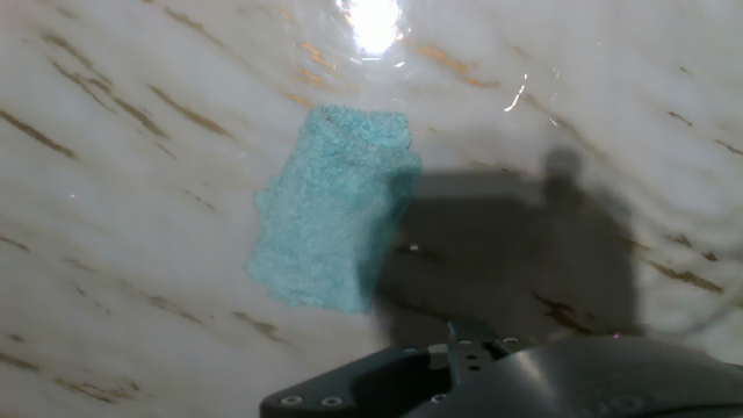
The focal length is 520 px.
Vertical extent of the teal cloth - 0.060m
